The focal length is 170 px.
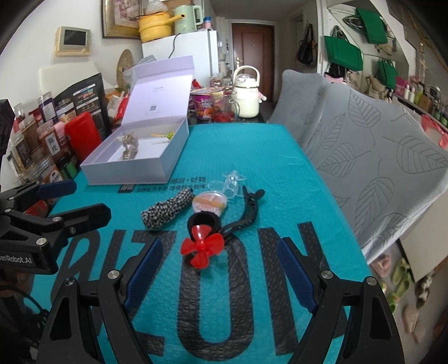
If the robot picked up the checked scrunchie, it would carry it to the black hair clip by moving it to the right in the frame.
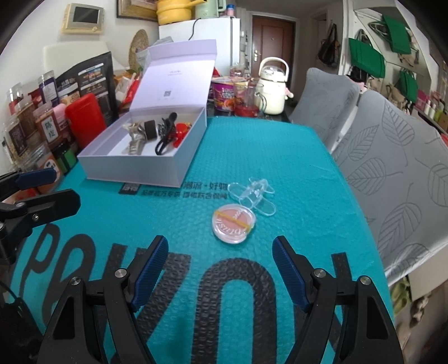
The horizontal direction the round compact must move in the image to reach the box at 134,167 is left.
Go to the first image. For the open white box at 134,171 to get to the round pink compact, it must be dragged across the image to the right.
